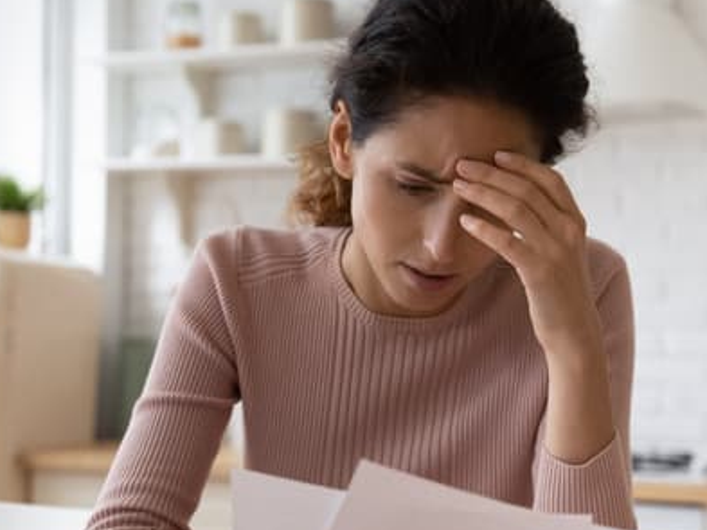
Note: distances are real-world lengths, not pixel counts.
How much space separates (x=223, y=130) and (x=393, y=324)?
224 cm

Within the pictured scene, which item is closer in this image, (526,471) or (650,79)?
(526,471)

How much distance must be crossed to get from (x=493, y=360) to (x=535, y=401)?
7 centimetres

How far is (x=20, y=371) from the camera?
3.46m

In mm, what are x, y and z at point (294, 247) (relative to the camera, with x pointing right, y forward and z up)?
(-69, 1712, 21)

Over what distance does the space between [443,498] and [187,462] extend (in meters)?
0.60

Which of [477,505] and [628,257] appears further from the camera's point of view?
[628,257]

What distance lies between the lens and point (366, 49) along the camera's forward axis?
4.92 ft

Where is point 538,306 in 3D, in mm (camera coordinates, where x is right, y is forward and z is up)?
(167, 1333, -38)

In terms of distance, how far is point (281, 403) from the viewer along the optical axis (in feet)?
5.35

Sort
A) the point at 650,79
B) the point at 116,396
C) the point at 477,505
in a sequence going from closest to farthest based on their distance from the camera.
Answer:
the point at 477,505 → the point at 650,79 → the point at 116,396

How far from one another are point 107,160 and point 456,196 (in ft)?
8.56

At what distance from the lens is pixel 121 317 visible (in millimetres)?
4026

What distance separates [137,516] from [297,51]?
7.94 feet

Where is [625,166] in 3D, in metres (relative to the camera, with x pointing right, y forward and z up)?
(0.65, 3.59, 0.24)

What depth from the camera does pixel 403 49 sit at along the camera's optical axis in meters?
1.44

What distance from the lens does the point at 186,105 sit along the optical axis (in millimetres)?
4003

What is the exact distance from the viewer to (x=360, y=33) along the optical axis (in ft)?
5.03

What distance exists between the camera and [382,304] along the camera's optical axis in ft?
5.43

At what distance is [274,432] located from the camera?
163 centimetres

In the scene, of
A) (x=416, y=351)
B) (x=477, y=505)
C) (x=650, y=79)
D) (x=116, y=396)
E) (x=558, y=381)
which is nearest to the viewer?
(x=477, y=505)

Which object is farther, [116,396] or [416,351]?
[116,396]

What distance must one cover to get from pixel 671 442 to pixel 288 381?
2063 mm
